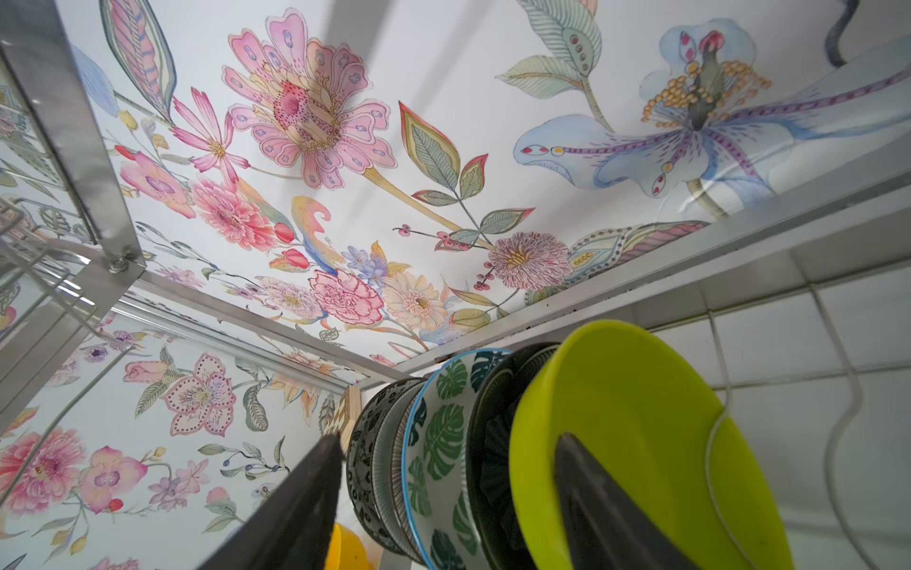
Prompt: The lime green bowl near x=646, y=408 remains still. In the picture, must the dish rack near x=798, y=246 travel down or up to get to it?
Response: Down.

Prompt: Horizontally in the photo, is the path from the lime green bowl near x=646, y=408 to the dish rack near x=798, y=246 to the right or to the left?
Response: Right.

